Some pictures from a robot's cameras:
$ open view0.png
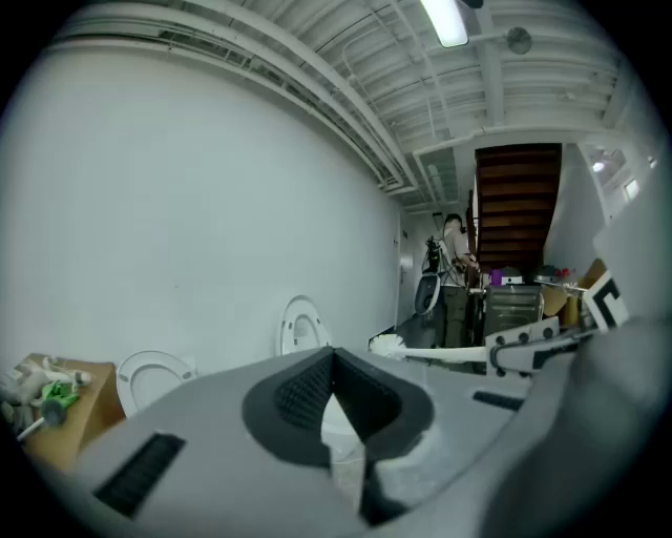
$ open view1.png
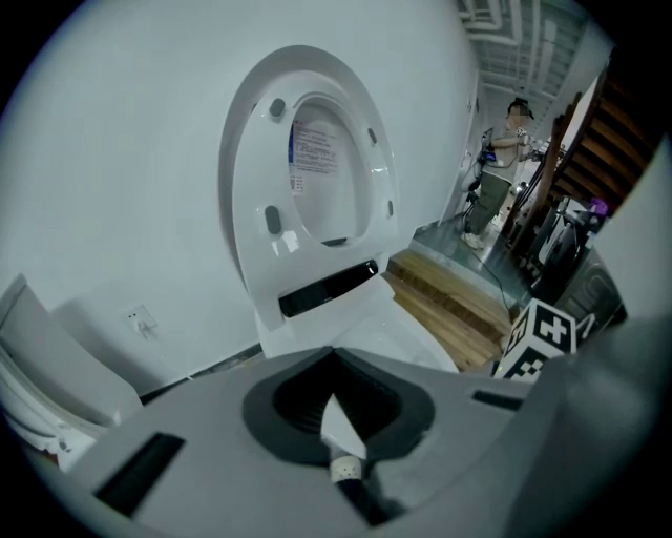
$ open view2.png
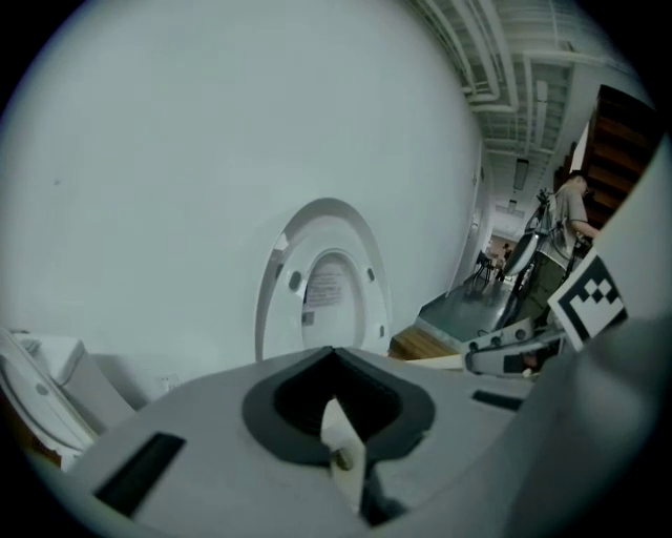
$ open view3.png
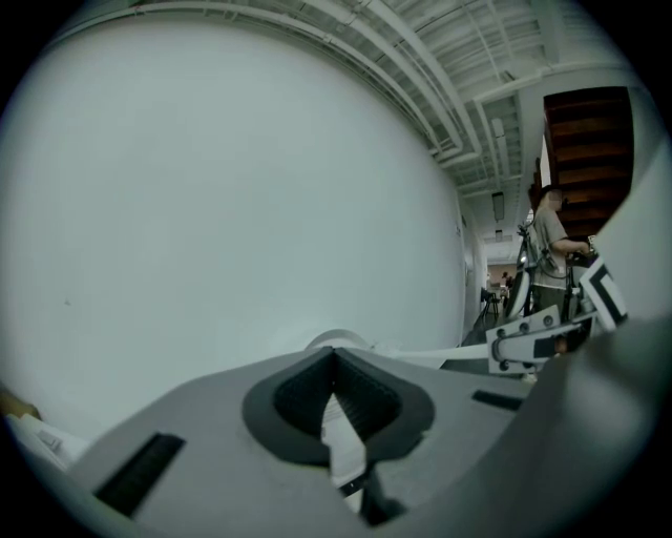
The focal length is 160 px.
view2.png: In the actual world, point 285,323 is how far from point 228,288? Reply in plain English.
The distance separating point 285,323 and point 228,288 is roughly 0.19 meters.
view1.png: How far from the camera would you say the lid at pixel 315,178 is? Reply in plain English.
The camera sees the lid at pixel 315,178 at a depth of 0.31 meters.
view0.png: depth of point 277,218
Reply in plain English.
In camera coordinates, point 277,218 has a depth of 1.01 meters.
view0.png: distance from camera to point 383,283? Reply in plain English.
The camera is separated from point 383,283 by 2.21 meters.
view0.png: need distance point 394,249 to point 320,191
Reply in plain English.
The distance separating point 394,249 and point 320,191 is roughly 1.71 meters.
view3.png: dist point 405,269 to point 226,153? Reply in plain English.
The distance of point 405,269 from point 226,153 is about 0.86 meters.
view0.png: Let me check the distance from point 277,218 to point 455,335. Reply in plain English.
A string stretched from point 277,218 to point 455,335 would measure 1.97 meters.
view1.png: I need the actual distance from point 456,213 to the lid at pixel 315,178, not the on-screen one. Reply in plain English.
The distance of point 456,213 from the lid at pixel 315,178 is about 3.43 meters.
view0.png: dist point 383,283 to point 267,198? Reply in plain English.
From point 383,283 to point 267,198 it is 1.83 meters.
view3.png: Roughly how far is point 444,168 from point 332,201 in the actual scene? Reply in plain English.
Measured point to point, point 444,168 and point 332,201 are 2.11 meters apart.
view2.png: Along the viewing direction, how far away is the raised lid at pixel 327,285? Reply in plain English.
Looking through the camera, the raised lid at pixel 327,285 is about 0.43 meters away.
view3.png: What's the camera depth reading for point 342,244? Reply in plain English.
The z-distance from the camera to point 342,244 is 0.54 meters.
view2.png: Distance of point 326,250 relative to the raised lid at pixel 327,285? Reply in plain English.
The distance separating the raised lid at pixel 327,285 and point 326,250 is roughly 0.11 meters.
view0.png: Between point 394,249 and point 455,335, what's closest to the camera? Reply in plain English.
Looking at point 394,249 and point 455,335, what sits nearer the lens is point 455,335.
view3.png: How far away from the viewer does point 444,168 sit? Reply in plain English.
The z-distance from the camera to point 444,168 is 1.61 meters.
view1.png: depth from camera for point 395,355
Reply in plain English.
Looking through the camera, point 395,355 is about 0.47 meters away.
